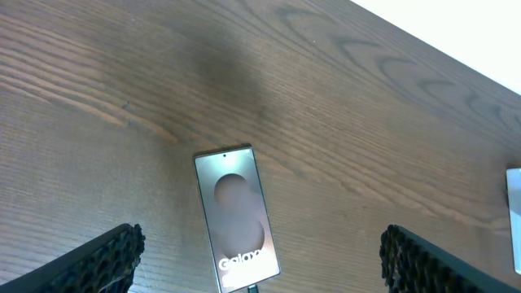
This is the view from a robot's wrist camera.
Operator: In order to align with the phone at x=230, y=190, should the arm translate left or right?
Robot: left
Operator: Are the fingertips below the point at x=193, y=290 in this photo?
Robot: No.
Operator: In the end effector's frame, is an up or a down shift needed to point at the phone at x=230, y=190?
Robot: Down.
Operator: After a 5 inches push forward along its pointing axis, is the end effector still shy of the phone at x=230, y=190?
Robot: Yes.
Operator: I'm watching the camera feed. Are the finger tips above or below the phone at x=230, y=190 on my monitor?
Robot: Below.
